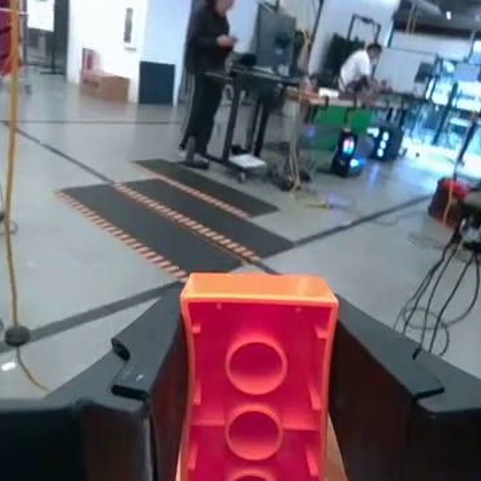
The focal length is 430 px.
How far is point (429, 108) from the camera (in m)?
4.699
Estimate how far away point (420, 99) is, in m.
4.610
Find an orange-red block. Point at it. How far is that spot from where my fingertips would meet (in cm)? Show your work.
Where the fingertips would meet: at (254, 320), depth: about 11.0 cm
Orange-red block: at (259, 318), depth: about 8.7 cm
Ahead = object depth - fingertip depth = 8.7 - 11.0 = -2.3 cm
Right of the fingertips: about -0.1 cm
Down from the fingertips: about -0.4 cm
Distance = sqrt(ahead^2 + right^2 + down^2) = sqrt((-2.3)^2 + (-0.1)^2 + (-0.4)^2) = 2.3 cm
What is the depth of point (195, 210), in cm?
305.0
